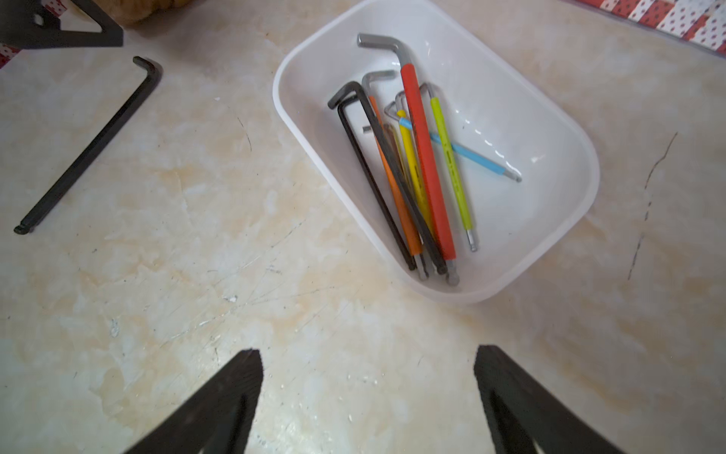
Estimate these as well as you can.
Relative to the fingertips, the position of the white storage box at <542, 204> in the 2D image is higher.
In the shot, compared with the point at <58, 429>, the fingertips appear higher.
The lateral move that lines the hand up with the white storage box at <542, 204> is 6.1 inches to the right.
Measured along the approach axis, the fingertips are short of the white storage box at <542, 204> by 5.7 inches.
